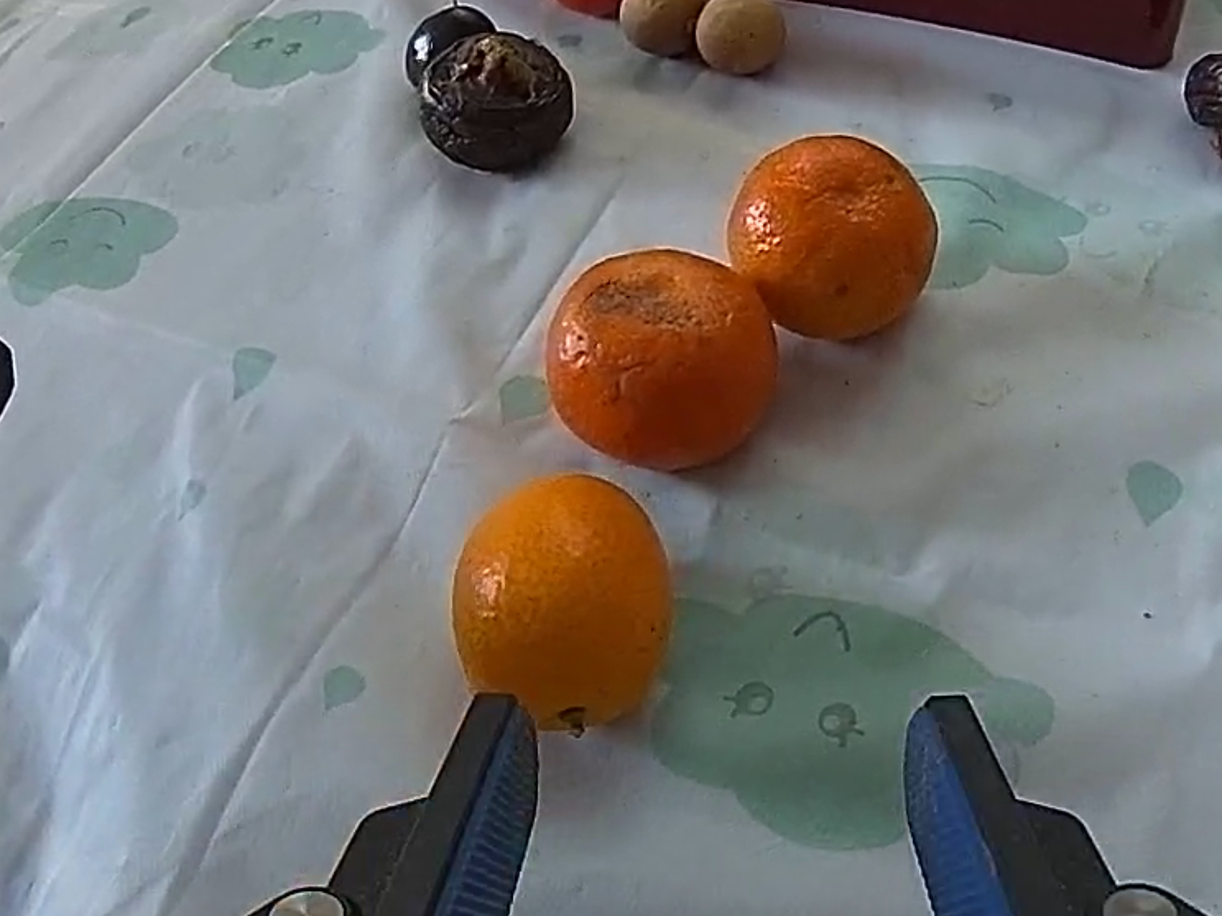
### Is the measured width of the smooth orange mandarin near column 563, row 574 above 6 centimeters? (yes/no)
no

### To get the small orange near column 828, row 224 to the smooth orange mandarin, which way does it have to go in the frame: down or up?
down

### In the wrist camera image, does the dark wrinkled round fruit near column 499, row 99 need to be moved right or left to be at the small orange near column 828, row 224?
right

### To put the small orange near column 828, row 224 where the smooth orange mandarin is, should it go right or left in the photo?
left

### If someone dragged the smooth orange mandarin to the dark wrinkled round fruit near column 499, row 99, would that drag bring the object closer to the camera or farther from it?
farther

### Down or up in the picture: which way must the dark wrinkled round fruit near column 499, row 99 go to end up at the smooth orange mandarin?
down

